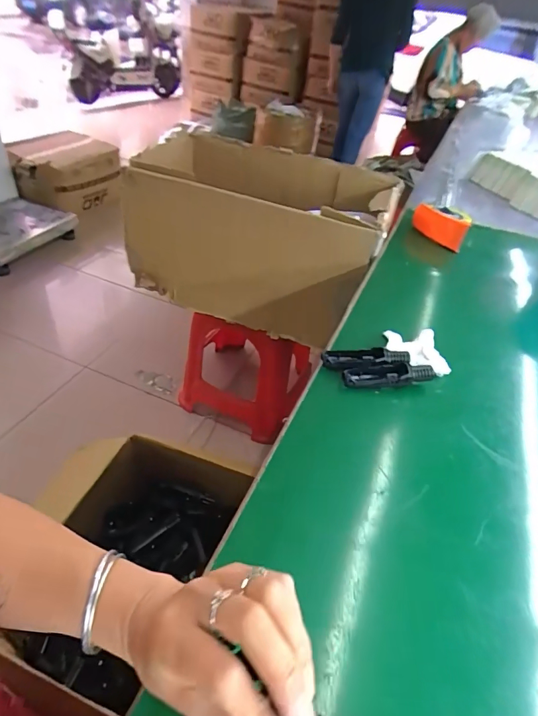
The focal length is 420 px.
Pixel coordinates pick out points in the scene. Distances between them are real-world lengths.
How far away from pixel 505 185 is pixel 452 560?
1195 mm

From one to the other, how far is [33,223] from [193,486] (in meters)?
1.94

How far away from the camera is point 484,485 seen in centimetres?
45.6

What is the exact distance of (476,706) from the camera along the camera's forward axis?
0.31 metres

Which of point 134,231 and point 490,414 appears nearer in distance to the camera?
point 490,414

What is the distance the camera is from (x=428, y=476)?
1.501 feet

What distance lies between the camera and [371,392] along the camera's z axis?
1.826 feet

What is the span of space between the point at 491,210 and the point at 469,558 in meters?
1.04

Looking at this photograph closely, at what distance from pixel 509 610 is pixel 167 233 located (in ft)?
3.38

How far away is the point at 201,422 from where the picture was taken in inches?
56.39

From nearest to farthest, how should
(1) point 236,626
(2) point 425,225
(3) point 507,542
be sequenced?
(1) point 236,626, (3) point 507,542, (2) point 425,225

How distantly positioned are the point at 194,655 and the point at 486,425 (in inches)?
17.85

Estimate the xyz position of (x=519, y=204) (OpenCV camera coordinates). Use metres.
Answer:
(0.681, -0.419, 1.130)

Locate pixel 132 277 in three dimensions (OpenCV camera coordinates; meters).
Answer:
(-0.726, -0.427, 2.203)

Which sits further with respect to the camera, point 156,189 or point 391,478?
point 156,189

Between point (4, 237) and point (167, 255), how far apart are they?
1413 millimetres

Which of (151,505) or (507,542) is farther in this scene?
(151,505)

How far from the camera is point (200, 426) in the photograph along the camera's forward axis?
4.713 ft

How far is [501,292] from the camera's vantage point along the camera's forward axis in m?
0.89

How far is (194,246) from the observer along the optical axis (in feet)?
3.57

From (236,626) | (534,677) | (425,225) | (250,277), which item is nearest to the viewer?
(236,626)

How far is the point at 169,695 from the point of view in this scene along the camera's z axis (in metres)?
0.23

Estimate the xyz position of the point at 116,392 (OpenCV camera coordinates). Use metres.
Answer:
(-0.566, 0.126, 1.539)
